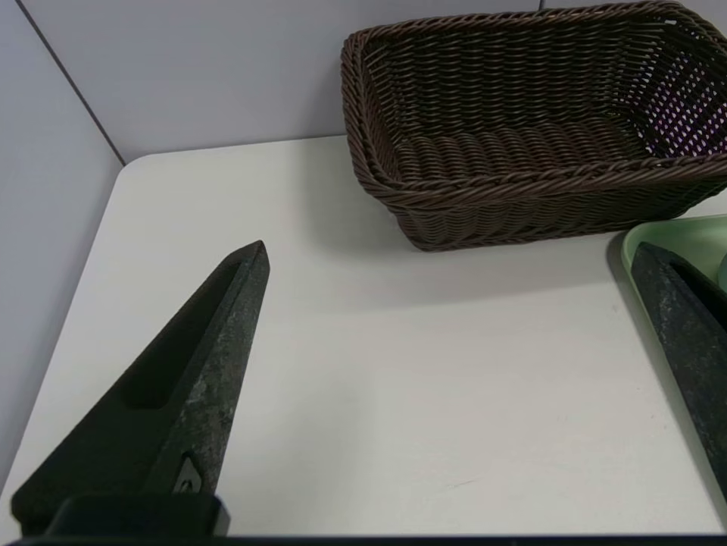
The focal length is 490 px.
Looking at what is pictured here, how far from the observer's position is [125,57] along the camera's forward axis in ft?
1.386

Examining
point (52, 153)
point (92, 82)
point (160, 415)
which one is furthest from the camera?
point (92, 82)

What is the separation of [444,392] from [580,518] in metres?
0.106

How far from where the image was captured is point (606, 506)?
10.46 inches

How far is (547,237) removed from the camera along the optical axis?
37.7 cm

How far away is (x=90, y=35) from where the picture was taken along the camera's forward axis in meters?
0.407

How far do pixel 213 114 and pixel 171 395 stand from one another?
0.438 meters

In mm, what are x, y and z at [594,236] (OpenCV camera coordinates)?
(186, -29, 378)

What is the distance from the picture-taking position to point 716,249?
1.159ft

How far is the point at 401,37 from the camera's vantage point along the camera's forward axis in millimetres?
397

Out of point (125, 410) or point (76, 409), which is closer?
point (125, 410)

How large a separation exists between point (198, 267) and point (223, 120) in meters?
0.154

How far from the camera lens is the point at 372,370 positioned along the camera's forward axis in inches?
13.11

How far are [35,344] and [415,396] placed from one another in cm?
27.5

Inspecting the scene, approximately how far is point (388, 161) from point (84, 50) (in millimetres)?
265

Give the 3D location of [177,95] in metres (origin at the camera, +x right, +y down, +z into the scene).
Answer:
(-0.165, -0.159, 0.451)

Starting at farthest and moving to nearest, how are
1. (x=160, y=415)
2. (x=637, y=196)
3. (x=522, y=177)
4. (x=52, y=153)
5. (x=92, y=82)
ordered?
1. (x=92, y=82)
2. (x=52, y=153)
3. (x=637, y=196)
4. (x=522, y=177)
5. (x=160, y=415)

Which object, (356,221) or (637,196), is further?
(356,221)

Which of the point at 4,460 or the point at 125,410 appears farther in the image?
the point at 4,460

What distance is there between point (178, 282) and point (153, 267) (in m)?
0.030

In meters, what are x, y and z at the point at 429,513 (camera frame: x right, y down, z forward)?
(0.038, 0.137, 0.277)

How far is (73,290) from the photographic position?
0.415m

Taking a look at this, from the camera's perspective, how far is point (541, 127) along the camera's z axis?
17.66 inches
